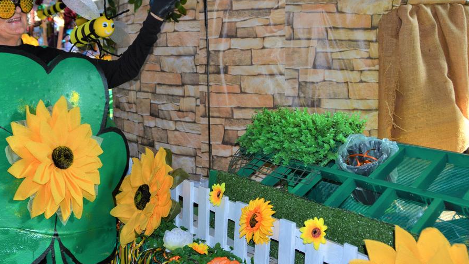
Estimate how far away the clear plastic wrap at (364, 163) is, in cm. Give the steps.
Opposite edges: (385, 138), (358, 201)
Actual span ≈ 20.7 cm
Apparent span = √((385 − 358)² + (201 − 138)²) = 69 px
Focal length ≈ 500 px
Depth = focal length × actual span / apparent span = 500 × 20.7 / 69 = 150.0 cm
